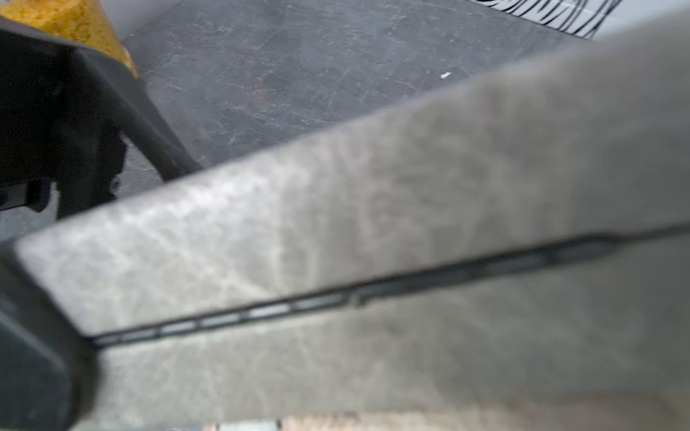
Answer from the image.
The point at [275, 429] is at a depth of 58 millimeters.
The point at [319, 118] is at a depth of 423 millimeters.
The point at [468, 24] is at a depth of 507 millimeters.
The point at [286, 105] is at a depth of 436 millimeters.
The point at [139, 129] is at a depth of 105 millimeters.
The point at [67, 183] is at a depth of 112 millimeters.
